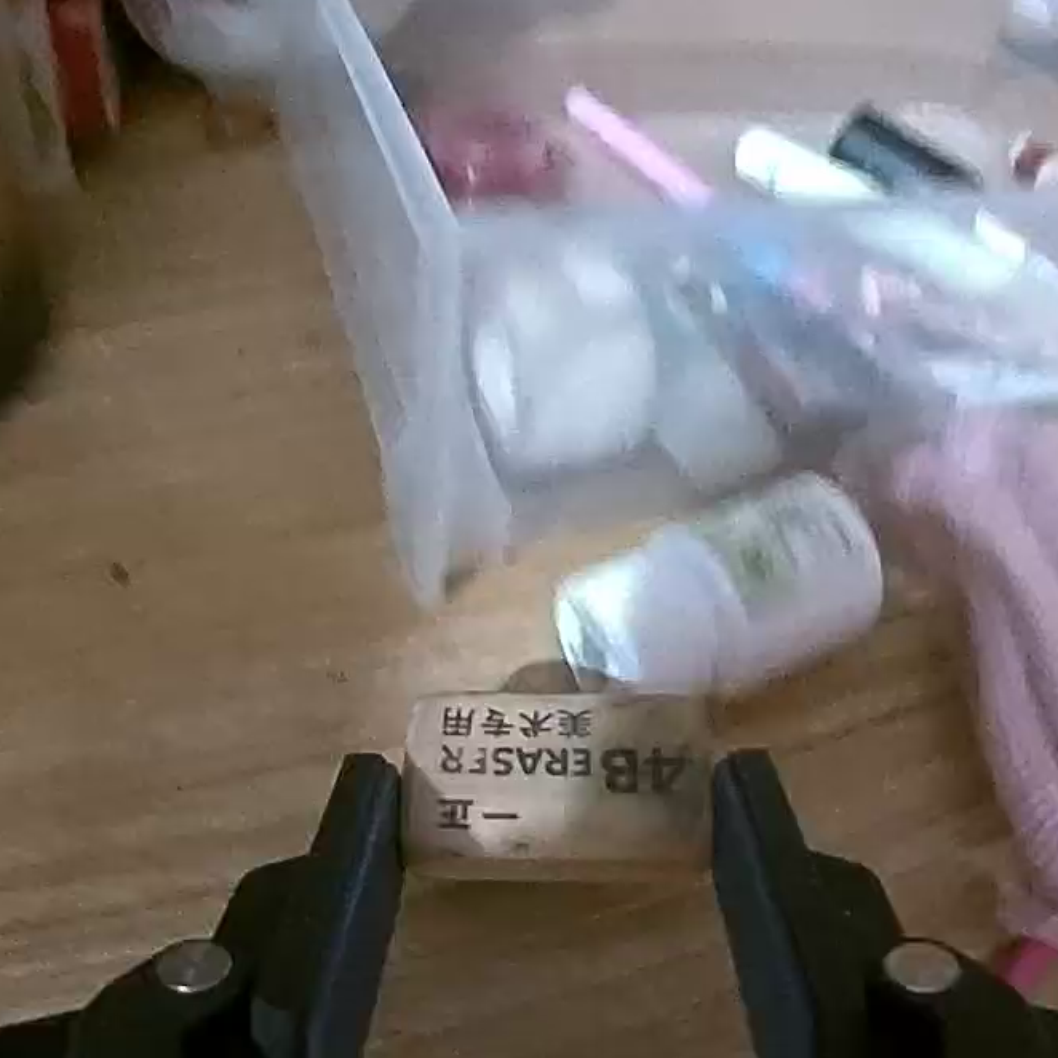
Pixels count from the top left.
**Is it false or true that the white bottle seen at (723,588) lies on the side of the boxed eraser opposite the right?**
False.

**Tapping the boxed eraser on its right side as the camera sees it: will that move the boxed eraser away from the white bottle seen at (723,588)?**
Yes.

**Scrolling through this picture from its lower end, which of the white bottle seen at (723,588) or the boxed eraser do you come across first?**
The boxed eraser.

